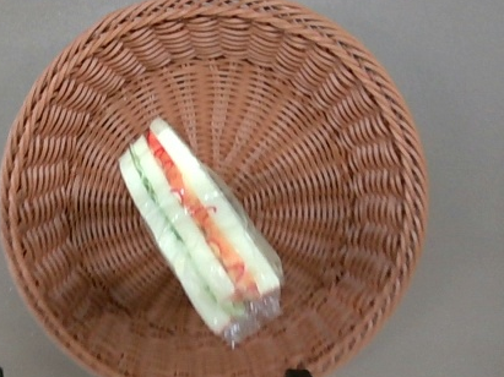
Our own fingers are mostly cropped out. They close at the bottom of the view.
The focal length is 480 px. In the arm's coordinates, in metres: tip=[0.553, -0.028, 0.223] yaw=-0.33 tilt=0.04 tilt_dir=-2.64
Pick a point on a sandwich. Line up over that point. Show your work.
Sandwich: pixel (199, 224)
Going straight down, the gripper lands at: (167, 270)
Gap right in the picture ≈ 0.019 m
Gap up in the picture ≈ 0.028 m
Picture right, in the arm's axes = (cos(yaw), sin(yaw)) = (cos(-0.33), sin(-0.33)) = (0.946, -0.324)
Picture up, in the arm's axes = (-sin(yaw), cos(yaw)) = (0.324, 0.946)
Move = gap right × picture right + gap up × picture up = 0.019 × (0.946, -0.324) + 0.028 × (0.324, 0.946) = (0.027, 0.020) m
Goal = tip + move = (0.553, -0.028) + (0.027, 0.020) = (0.580, -0.008) m
Distance to move = √(0.027² + 0.020²) = 0.034 m
Already lined up (within 0.02 m)? 0.034 ≥ 0.02, so no
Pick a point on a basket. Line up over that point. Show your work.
Basket: pixel (70, 291)
Going straight down, the gripper lands at: (167, 270)
Gap right in the picture ≈ -0.078 m
Gap up in the picture ≈ -0.037 m
Picture right, in the arm's axes = (cos(yaw), sin(yaw)) = (cos(-0.33), sin(-0.33)) = (0.946, -0.324)
Picture up, in the arm's axes = (-sin(yaw), cos(yaw)) = (0.324, 0.946)
Move = gap right × picture right + gap up × picture up = -0.078 × (0.946, -0.324) + (-0.037) × (0.324, 0.946) = (-0.086, -0.010) m
Goal = tip + move = (0.553, -0.028) + (-0.086, -0.010) = (0.467, -0.038) m
Distance to move = √((-0.086)² + (-0.010)²) = 0.087 m
Already lined up (within 0.02 m)? 0.087 ≥ 0.02, so no
